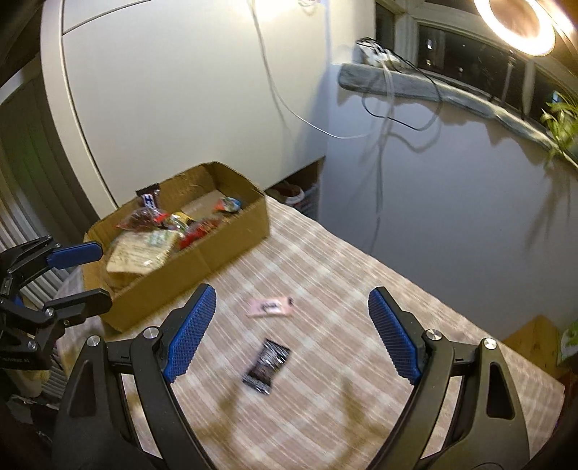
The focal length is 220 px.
In terms of distance to the camera, between the cardboard box at pixel x=202, y=263 and the black packet at pixel x=267, y=365 the larger belongs to the cardboard box.
Judging by eye, the pink packet at pixel x=270, y=307 is 0.23 meters from the camera.
From where the picture was taken, the point at x=352, y=409 is about 0.15 meters away.
Between the checked tablecloth at pixel x=361, y=379 and the point at x=162, y=235, the greater distance from the camera belongs to the point at x=162, y=235.
Weighing the point at x=415, y=251 against the point at x=233, y=191 for camera distance, the nearer is the point at x=233, y=191.
The pink packet at pixel x=270, y=307 and the cardboard box at pixel x=202, y=263 sit about 0.09 meters from each other.
